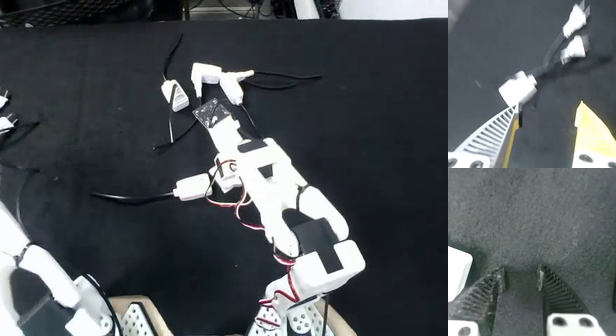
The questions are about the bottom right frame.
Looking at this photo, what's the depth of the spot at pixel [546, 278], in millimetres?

108 millimetres or so.

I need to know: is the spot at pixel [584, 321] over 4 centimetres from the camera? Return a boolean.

True

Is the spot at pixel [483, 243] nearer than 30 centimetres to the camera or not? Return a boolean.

True

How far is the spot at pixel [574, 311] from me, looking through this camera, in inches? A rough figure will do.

3 inches from the camera.

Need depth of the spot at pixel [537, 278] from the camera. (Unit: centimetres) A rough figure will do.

It's roughly 12 centimetres from the lens.

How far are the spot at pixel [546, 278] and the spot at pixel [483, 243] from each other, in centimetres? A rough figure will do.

I get 5 centimetres.

